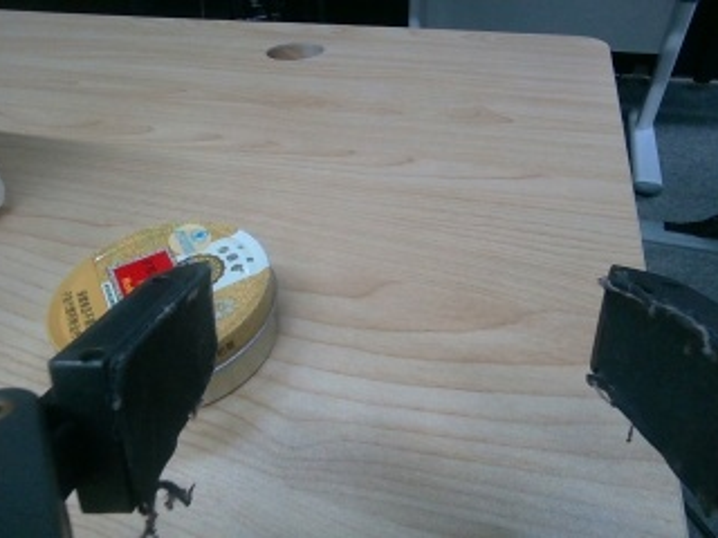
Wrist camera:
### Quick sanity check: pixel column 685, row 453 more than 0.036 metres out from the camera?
Yep.

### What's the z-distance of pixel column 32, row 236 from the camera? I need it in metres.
Around 0.218 metres.

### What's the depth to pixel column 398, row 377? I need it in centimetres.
Around 15.3 centimetres.

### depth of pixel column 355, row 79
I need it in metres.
Around 0.353 metres.

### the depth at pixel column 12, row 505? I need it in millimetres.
Around 46 millimetres.

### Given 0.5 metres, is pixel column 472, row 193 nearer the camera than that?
Yep.

